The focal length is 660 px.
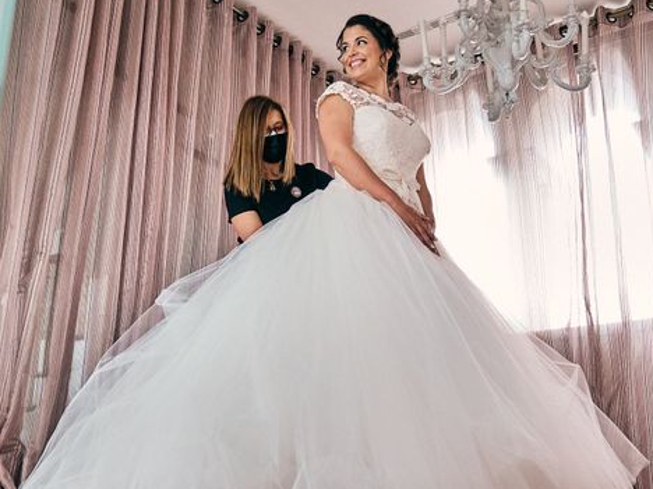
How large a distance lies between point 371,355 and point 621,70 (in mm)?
2519

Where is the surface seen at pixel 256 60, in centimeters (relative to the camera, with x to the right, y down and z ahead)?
(-35, -91, 336)

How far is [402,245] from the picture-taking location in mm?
1690

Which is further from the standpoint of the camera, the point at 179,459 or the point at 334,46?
the point at 334,46

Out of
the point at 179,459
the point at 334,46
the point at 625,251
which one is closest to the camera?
the point at 179,459

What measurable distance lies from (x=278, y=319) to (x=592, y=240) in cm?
206

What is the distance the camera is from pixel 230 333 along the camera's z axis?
1.56 m

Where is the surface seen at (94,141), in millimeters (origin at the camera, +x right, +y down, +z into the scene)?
(-843, -374, 2477)

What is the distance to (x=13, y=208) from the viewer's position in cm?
219

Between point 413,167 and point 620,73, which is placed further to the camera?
point 620,73

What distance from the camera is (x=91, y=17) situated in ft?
8.40

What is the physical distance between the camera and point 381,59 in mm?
2244

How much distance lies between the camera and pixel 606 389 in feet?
9.22

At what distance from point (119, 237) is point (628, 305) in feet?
7.11

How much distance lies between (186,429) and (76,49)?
1657 mm

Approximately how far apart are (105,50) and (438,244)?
1.51 metres

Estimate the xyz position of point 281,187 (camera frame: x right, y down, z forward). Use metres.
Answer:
(-0.18, -0.23, 2.66)

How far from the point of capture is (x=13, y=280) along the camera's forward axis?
2141 millimetres

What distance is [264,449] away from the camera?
4.48ft

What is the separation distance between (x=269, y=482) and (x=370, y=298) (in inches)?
17.6

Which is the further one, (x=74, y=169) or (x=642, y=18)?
(x=642, y=18)

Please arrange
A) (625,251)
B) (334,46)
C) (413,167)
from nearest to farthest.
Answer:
(413,167) → (625,251) → (334,46)

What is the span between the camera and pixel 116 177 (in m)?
2.54
